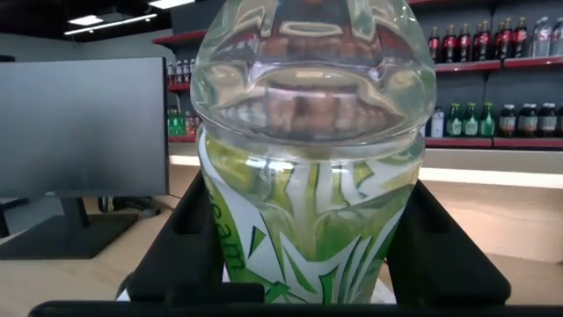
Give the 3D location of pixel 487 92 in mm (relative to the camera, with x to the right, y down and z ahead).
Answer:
(1315, -417, 1784)

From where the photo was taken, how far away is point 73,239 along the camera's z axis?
62.9 centimetres

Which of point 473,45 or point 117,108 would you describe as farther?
point 473,45

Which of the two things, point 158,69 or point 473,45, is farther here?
point 473,45

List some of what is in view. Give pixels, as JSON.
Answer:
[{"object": "bottle", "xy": [313, 167]}]

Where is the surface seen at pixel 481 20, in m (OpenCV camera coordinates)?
(1.128, -0.772, 1.574)

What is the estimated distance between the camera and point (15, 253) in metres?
0.60

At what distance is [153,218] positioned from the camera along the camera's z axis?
725 mm

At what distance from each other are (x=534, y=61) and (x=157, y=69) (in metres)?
1.80

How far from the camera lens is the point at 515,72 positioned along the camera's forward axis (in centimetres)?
168.4

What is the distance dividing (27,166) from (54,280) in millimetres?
278

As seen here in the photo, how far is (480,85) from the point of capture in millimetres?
1800

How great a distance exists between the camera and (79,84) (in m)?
0.59

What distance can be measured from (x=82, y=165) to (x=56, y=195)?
94 mm

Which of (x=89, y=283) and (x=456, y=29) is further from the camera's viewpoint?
(x=456, y=29)

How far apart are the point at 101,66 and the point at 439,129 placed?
6.045 ft

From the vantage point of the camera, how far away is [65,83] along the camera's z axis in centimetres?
59.9

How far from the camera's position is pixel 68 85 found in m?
0.60
